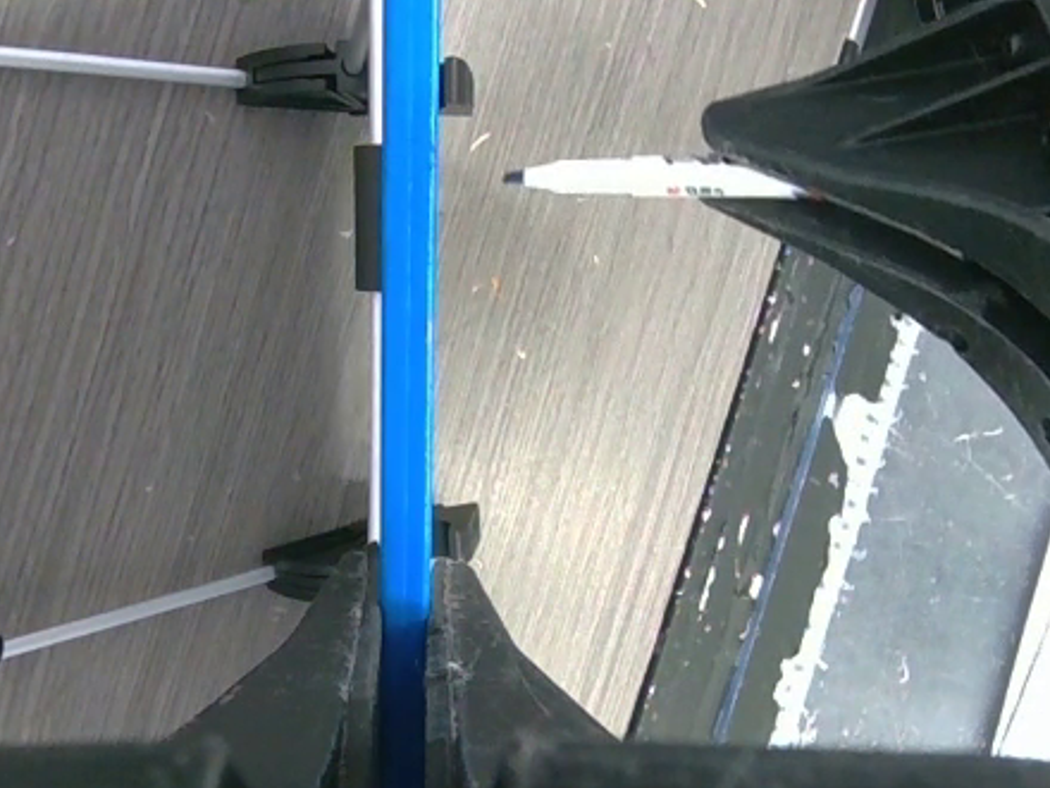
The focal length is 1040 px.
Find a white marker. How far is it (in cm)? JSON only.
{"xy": [664, 177], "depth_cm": 26.8}
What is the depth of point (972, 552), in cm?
62.2
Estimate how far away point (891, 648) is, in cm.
58.3
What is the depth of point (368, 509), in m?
0.347
